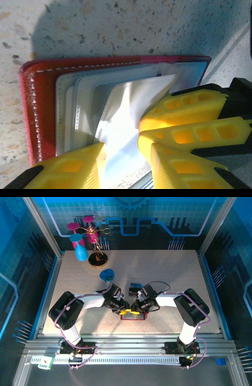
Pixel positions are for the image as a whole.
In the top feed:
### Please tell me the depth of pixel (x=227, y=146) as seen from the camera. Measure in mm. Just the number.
75

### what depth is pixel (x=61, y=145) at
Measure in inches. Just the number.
3.0

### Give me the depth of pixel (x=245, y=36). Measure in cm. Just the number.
19.8

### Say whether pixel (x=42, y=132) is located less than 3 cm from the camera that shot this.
no

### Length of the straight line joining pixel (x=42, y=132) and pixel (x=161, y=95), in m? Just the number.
0.084

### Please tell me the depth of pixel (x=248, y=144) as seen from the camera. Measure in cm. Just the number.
7.3

